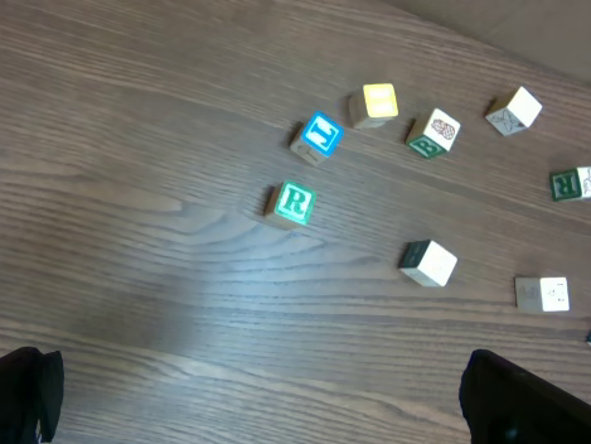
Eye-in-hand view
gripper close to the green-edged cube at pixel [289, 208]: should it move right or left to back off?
Left
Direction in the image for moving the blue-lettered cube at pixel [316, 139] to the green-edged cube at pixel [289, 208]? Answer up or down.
Down
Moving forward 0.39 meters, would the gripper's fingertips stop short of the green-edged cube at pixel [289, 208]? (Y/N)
N
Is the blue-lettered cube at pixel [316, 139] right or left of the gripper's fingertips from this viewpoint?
Right
